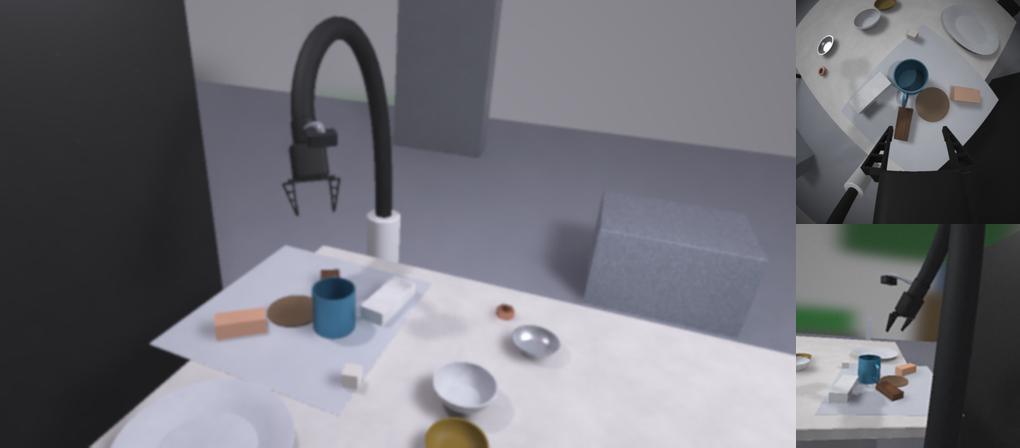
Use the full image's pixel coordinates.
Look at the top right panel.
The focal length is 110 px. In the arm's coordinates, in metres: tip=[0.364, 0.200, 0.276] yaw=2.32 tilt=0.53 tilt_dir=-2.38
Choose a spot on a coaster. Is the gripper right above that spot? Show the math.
Coaster: at (932, 104)
Going straight down, the gripper lands at: (914, 113)
Gap right in the picture ~ 0.053 m
Gap up in the picture ~ 0.028 m
Picture right, in the arm's axes = (cos(yaw), sin(yaw)) = (cos(2.32), sin(2.32)) = (-0.681, 0.732)
Picture up, in the arm's axes = (-sin(yaw), cos(yaw)) = (-0.732, -0.681)
Move = gap right * picture right + gap up * picture up = 0.053 * (-0.681, 0.732) + 0.028 * (-0.732, -0.681) = (-0.057, 0.020) m
New position = tip + move = (0.364, 0.200) + (-0.057, 0.020) = (0.307, 0.220) m
Length of the move = sqrt((-0.057)**2 + 0.020**2) = 0.060 m
Lined up (within 0.02 m)? 0.060 >= 0.02, so no
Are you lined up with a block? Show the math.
Block: at (903, 123)
Going straight down, the gripper lands at: (914, 113)
Gap right in the picture ~ -0.030 m
Gap up in the picture ~ -0.025 m
Picture right, in the arm's axes = (cos(yaw), sin(yaw)) = (cos(2.32), sin(2.32)) = (-0.681, 0.732)
Picture up, in the arm's axes = (-sin(yaw), cos(yaw)) = (-0.732, -0.681)
Move = gap right * picture right + gap up * picture up = -0.030 * (-0.681, 0.732) + (-0.025) * (-0.732, -0.681) = (0.039, -0.005) m
New position = tip + move = (0.364, 0.200) + (0.039, -0.005) = (0.403, 0.195) m
Length of the move = sqrt(0.039**2 + (-0.005)**2) = 0.039 m
Lined up (within 0.02 m)? 0.039 >= 0.02, so no
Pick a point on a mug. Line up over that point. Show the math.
Mug: at (910, 78)
Going straight down, the gripper lands at: (914, 113)
Gap right in the picture ~ -0.011 m
Gap up in the picture ~ 0.106 m
Picture right, in the arm's axes = (cos(yaw), sin(yaw)) = (cos(2.32), sin(2.32)) = (-0.681, 0.732)
Picture up, in the arm's axes = (-sin(yaw), cos(yaw)) = (-0.732, -0.681)
Move = gap right * picture right + gap up * picture up = -0.011 * (-0.681, 0.732) + 0.106 * (-0.732, -0.681) = (-0.070, -0.080) m
New position = tip + move = (0.364, 0.200) + (-0.070, -0.080) = (0.294, 0.120) m
Length of the move = sqrt((-0.070)**2 + (-0.080)**2) = 0.106 m
Lined up before the move (within 0.02 m)? 0.106 >= 0.02, so no
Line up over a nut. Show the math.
Nut: at (820, 70)
Going straight down, the gripper lands at: (914, 113)
Gap right in the picture ~ -0.351 m
Gap up in the picture ~ 0.161 m
Picture right, in the arm's axes = (cos(yaw), sin(yaw)) = (cos(2.32), sin(2.32)) = (-0.681, 0.732)
Picture up, in the arm's axes = (-sin(yaw), cos(yaw)) = (-0.732, -0.681)
Move = gap right * picture right + gap up * picture up = -0.351 * (-0.681, 0.732) + 0.161 * (-0.732, -0.681) = (0.121, -0.367) m
New position = tip + move = (0.364, 0.200) + (0.121, -0.367) = (0.485, -0.167) m
Length of the move = sqrt(0.121**2 + (-0.367)**2) = 0.386 m
Lined up before the move (within 0.02 m)? 0.386 >= 0.02, so no
